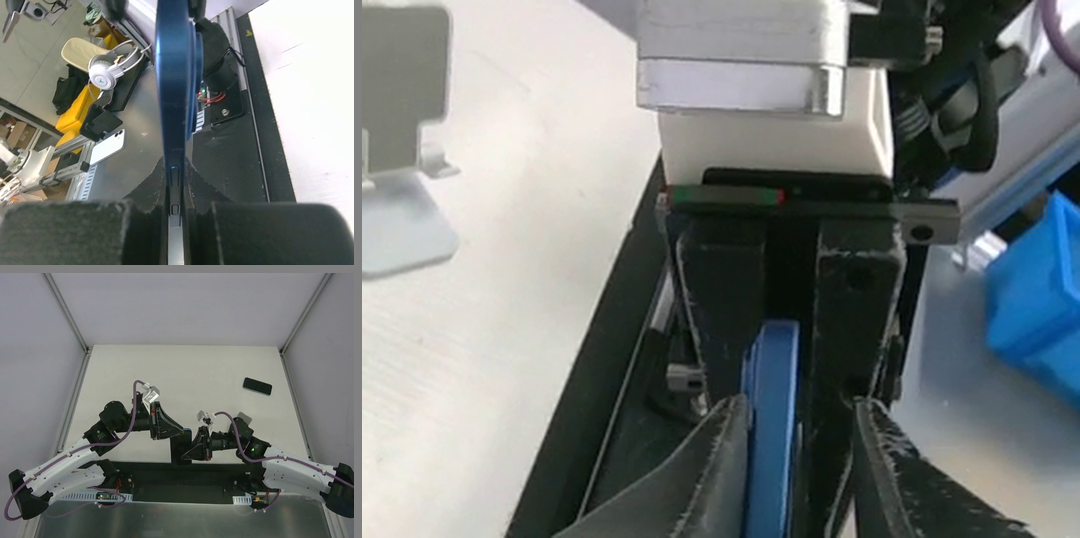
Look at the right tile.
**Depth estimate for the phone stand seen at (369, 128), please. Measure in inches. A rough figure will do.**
Roughly 17 in.

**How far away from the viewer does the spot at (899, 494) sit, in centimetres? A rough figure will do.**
Its depth is about 9 cm.

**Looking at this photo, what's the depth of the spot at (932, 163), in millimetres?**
The camera is 315 mm from the spot at (932, 163).

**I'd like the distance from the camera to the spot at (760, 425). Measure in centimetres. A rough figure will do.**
Roughly 14 cm from the viewpoint.

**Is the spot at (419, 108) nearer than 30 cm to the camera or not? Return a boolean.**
false

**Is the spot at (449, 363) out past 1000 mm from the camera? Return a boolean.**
false

